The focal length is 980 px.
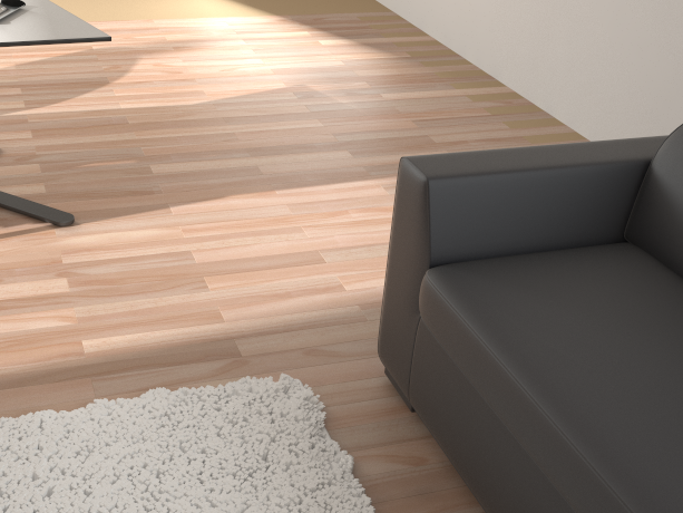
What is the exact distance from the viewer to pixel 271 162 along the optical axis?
3.89 meters

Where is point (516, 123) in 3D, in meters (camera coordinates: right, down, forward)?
(0.79, -0.61, 4.50)

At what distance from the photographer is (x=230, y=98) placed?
4468mm

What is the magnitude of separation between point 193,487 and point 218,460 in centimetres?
10

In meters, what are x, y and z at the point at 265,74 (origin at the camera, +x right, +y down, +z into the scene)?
(-0.37, -0.90, 4.80)

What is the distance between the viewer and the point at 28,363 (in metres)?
2.62

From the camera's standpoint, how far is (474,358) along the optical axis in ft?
7.02

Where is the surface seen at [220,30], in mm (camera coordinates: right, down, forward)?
(-679, -1264, 5386)

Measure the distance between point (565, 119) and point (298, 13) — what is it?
1993mm

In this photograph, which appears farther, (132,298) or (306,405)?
(132,298)

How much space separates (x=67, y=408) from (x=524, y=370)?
1.15 m

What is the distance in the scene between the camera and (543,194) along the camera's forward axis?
8.03 feet

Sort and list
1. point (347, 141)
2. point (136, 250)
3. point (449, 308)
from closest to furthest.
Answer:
point (449, 308) → point (136, 250) → point (347, 141)

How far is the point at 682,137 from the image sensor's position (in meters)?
2.48

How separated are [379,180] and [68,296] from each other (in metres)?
1.39

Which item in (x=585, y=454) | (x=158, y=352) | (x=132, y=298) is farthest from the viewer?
(x=132, y=298)

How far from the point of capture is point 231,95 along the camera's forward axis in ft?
14.8

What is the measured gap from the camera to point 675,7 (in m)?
3.78

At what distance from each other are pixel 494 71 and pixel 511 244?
2.78m

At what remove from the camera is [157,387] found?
2.56 m

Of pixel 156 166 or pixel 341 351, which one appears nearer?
pixel 341 351

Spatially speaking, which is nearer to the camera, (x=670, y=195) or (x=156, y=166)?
(x=670, y=195)

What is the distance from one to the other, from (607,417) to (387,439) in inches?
29.2
